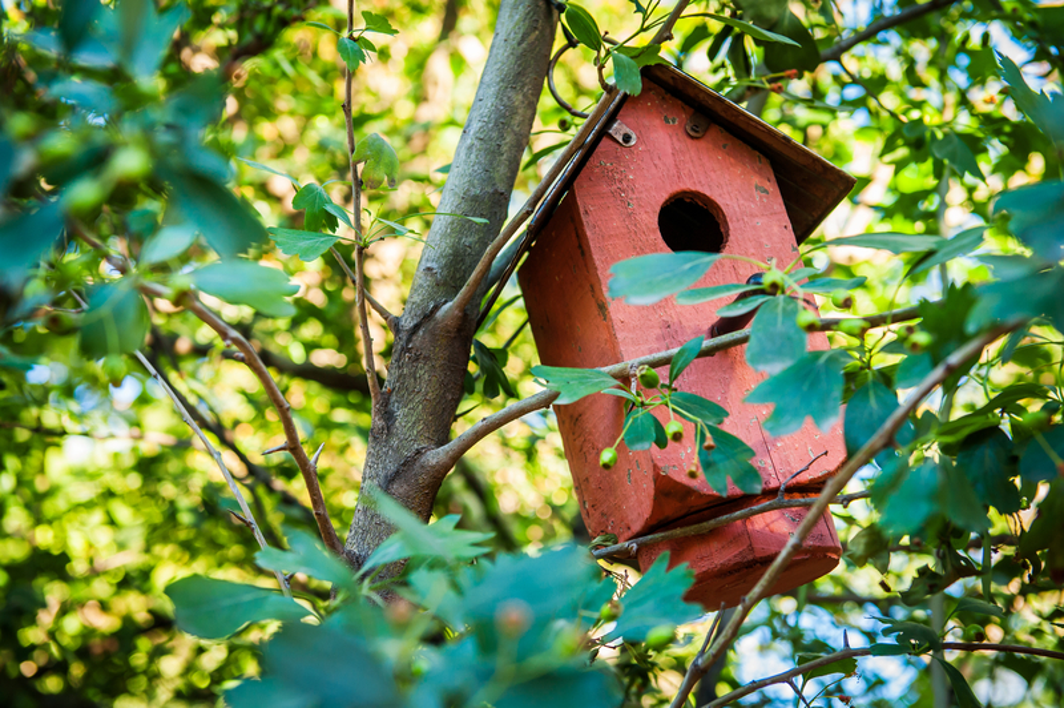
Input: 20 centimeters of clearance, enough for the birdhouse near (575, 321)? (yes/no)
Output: Yes.
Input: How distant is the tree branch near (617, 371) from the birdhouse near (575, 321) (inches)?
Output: 3.8 inches.
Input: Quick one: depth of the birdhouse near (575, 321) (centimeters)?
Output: 54.3 centimeters.
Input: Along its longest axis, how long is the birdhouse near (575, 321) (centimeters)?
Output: 28.1 centimeters.
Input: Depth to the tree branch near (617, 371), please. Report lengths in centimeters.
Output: 45.0 centimeters.
